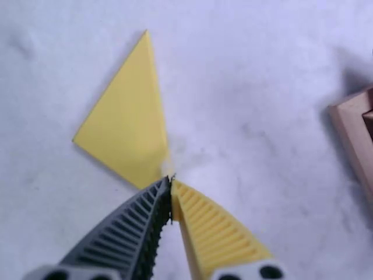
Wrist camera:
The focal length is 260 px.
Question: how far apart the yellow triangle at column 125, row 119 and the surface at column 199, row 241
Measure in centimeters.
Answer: ~7cm

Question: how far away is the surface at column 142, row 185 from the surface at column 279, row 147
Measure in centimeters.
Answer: ~8cm

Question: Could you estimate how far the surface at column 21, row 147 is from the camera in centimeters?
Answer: ~15cm

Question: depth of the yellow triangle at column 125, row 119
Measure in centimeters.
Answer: ~14cm

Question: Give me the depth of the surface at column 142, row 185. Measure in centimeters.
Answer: ~14cm

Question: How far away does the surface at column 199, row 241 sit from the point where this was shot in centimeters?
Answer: ~9cm

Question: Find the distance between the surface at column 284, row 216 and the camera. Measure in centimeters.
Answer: ~15cm

